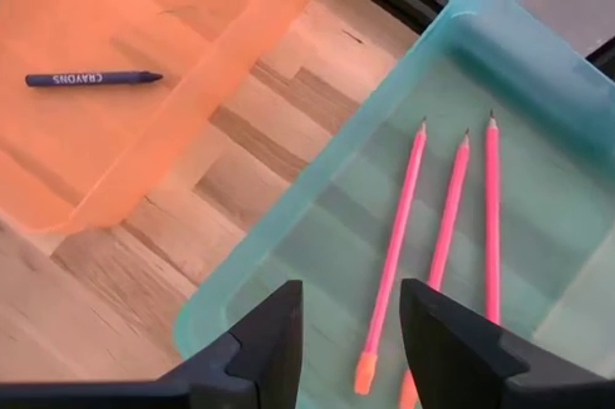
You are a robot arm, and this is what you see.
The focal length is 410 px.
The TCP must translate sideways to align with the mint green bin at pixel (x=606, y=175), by 18.7 centimetres to the right.
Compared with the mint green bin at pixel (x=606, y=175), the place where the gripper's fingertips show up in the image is lower.
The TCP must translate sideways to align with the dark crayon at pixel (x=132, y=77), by 13.7 centimetres to the left.
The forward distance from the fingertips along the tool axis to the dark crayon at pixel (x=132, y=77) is 19.4 centimetres.
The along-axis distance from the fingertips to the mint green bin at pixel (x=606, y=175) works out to 17.7 centimetres.
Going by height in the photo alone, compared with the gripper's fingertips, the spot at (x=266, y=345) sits lower.
